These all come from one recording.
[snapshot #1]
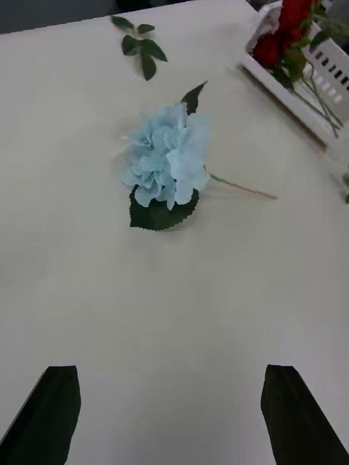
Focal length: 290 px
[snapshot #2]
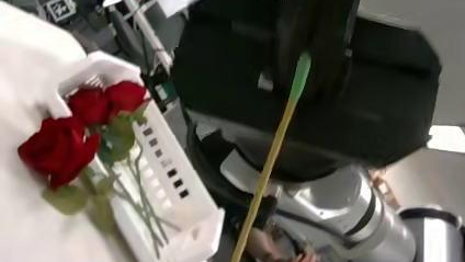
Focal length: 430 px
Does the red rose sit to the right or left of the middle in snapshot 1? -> right
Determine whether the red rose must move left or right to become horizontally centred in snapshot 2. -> right
